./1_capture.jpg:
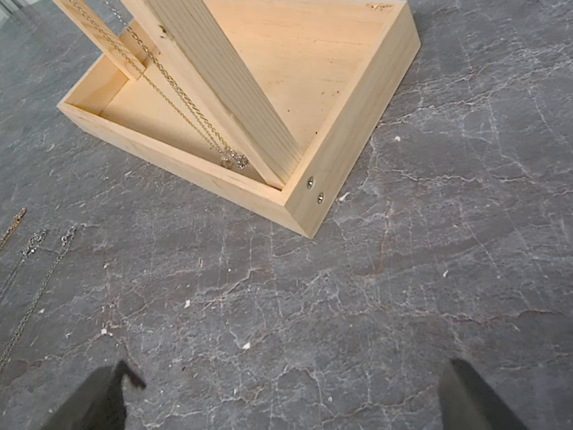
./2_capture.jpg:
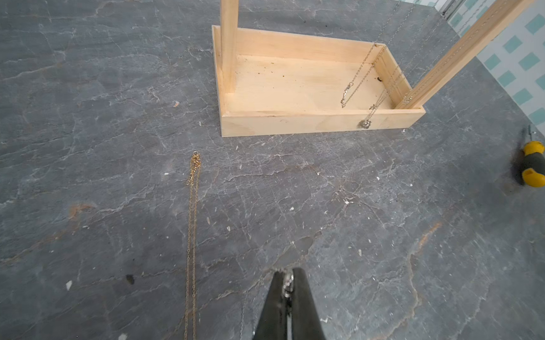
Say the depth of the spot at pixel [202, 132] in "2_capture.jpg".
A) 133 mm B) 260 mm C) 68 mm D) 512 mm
B
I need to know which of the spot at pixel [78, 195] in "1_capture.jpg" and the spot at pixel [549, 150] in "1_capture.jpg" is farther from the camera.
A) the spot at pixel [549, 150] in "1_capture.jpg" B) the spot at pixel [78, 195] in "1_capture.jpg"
B
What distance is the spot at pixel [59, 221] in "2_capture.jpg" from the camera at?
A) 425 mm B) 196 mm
B
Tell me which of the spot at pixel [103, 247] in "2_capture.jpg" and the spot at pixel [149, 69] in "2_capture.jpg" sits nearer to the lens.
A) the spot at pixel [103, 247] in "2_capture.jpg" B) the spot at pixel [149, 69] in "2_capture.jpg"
A
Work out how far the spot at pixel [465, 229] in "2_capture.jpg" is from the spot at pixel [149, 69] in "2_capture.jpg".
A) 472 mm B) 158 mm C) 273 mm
A
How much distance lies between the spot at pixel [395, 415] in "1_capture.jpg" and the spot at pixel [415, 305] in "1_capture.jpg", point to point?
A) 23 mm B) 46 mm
B
